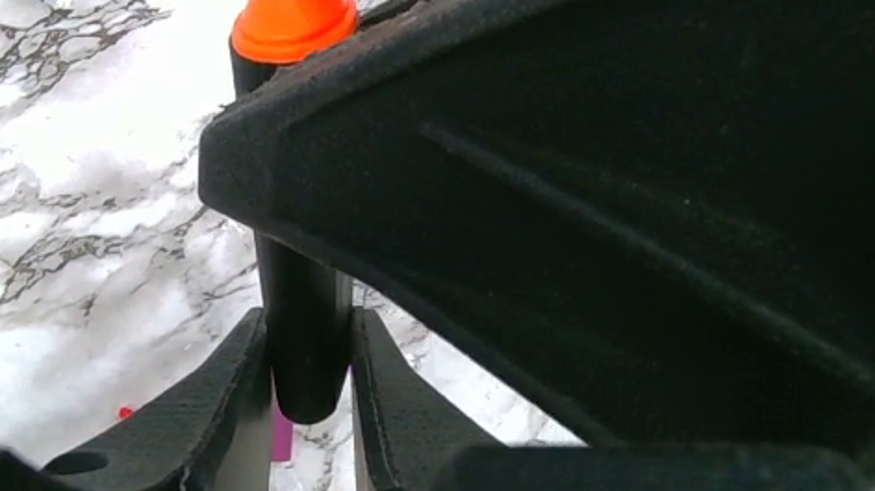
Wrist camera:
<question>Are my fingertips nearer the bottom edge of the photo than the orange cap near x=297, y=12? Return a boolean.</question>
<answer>True</answer>
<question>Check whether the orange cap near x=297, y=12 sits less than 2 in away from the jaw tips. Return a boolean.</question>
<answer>False</answer>
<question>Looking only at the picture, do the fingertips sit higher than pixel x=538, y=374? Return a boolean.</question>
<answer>True</answer>
